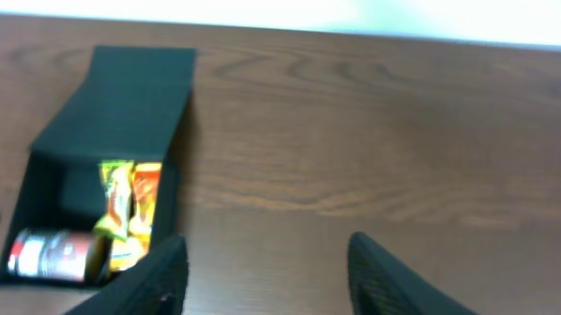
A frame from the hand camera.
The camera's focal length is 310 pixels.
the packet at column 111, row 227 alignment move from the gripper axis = 226mm left / 224mm down.
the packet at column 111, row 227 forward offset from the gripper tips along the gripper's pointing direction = 281mm.
